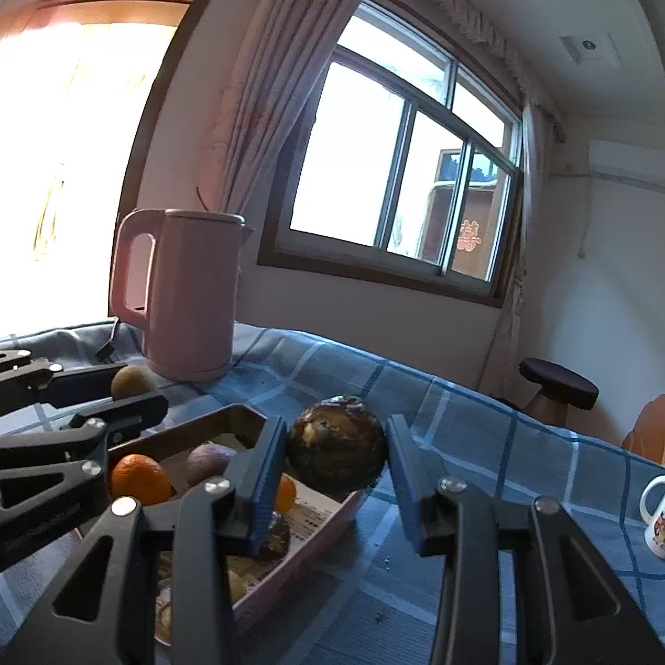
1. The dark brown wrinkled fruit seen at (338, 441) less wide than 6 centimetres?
Yes.
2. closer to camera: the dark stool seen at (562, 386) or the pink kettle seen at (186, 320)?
The pink kettle.
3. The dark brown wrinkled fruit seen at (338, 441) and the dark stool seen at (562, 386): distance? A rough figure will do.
205 centimetres.
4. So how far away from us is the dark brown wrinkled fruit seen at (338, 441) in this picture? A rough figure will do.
11 centimetres.
